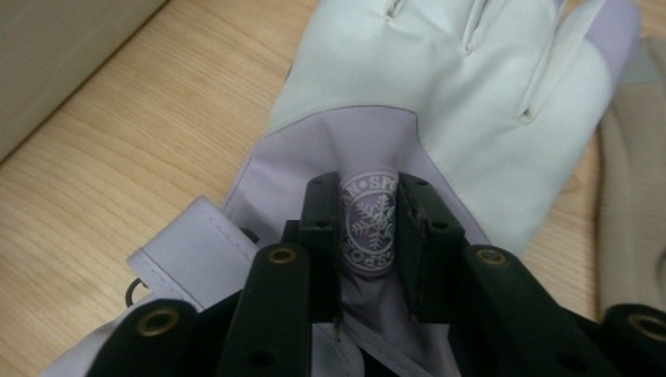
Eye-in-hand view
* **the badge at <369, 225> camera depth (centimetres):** 9.9
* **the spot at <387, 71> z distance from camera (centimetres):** 11.9
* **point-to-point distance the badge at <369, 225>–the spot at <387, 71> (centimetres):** 5.6
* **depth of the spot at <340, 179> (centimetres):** 10.7
